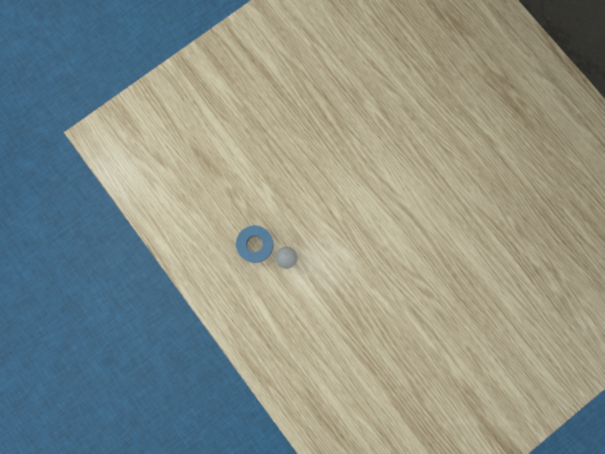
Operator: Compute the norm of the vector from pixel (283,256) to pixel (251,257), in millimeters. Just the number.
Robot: 66
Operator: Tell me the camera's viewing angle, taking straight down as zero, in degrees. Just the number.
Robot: 7
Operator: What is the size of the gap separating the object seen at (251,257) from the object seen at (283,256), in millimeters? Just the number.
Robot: 10
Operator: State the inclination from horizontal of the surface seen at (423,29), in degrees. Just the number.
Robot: 0
